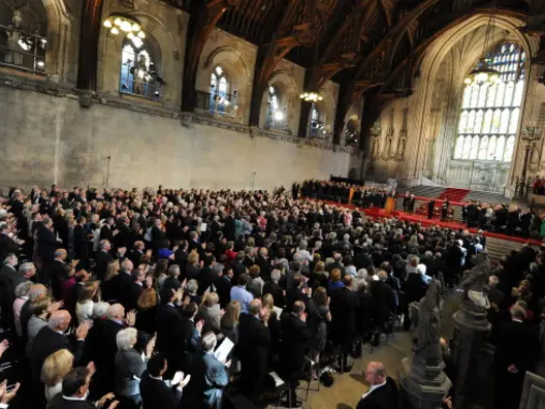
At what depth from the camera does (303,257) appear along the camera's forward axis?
785 centimetres

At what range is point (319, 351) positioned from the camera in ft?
16.6

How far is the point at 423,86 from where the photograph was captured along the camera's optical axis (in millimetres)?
26568

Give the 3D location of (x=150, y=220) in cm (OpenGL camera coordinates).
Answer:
(-339, -45, -955)

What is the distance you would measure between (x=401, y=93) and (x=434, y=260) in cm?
2162

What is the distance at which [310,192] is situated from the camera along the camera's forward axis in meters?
25.3

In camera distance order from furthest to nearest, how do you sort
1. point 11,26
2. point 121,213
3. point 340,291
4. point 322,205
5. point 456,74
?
point 456,74, point 322,205, point 11,26, point 121,213, point 340,291

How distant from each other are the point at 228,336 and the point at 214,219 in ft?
23.0

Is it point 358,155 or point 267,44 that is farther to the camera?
point 358,155

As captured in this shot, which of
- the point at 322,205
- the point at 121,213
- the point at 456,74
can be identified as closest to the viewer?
the point at 121,213

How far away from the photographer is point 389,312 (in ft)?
21.8

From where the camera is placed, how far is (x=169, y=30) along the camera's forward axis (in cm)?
1699

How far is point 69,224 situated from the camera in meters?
8.23

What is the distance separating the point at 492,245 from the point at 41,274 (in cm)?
1655

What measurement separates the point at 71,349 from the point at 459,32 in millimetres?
28804

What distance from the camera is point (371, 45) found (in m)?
25.4

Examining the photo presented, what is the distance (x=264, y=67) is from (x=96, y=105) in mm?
10189

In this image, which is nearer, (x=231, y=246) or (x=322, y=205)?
(x=231, y=246)

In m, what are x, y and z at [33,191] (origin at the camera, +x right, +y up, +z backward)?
(-7.82, 0.42, -11.29)

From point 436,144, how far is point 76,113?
2485 centimetres

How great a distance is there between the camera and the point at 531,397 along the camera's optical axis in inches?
106

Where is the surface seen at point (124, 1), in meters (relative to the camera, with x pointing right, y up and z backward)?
(-6.46, 8.85, -15.04)

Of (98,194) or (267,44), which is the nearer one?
(98,194)
